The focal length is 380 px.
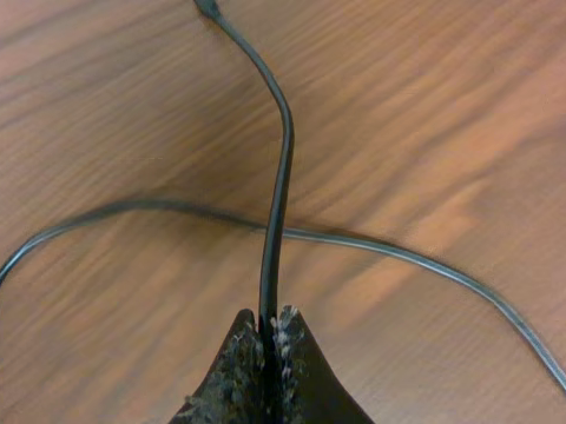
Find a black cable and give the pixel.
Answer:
(283,177)

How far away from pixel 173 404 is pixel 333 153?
156mm

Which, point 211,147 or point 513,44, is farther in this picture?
point 513,44

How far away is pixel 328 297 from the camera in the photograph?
20.1 centimetres

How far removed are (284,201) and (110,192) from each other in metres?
0.098

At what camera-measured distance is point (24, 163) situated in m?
0.211

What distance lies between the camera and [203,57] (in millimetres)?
233

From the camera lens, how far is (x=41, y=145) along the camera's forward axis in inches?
8.42

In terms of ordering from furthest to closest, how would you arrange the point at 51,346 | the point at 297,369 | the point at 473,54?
the point at 473,54 → the point at 51,346 → the point at 297,369

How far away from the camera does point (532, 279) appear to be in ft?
0.682

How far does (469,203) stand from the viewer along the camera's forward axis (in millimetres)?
217

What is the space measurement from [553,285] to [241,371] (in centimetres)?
20.7

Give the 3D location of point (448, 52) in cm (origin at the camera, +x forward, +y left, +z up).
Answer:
(24.0, -10.2, 9.9)

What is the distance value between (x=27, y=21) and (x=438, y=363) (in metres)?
0.314

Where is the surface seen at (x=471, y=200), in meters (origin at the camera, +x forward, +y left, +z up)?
(0.217, -0.104, 0.006)

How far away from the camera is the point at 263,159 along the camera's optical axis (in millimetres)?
217

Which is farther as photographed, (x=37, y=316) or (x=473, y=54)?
(x=473, y=54)

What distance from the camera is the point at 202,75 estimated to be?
0.229m
